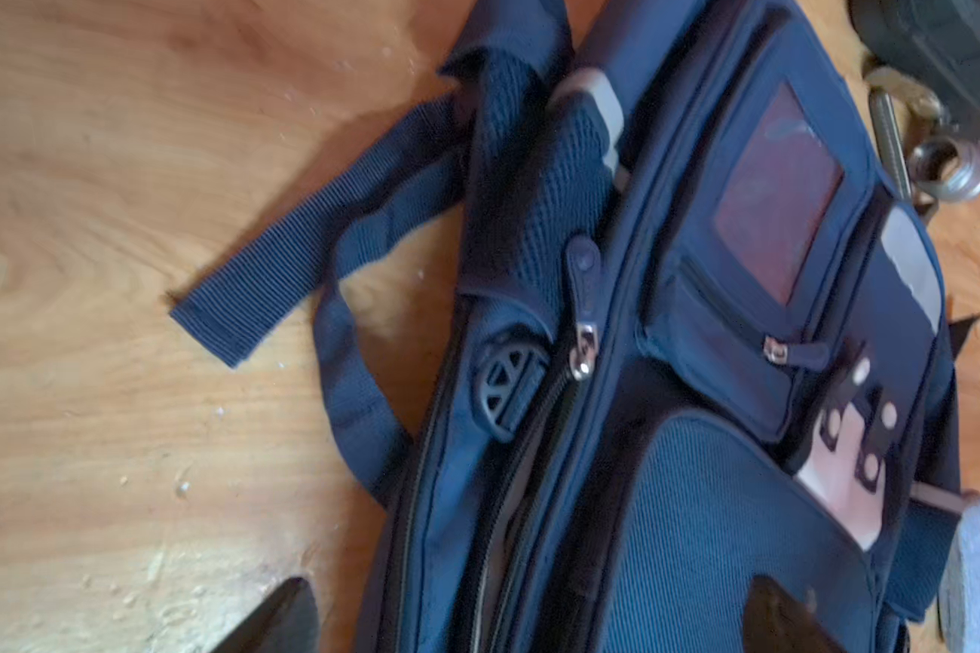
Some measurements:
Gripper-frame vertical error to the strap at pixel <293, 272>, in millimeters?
Shift 20 millimeters up.
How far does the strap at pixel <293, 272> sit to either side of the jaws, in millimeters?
Approximately 79 millimeters left.
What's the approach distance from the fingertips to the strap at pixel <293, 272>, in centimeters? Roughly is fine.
10 centimeters in the pointing direction.
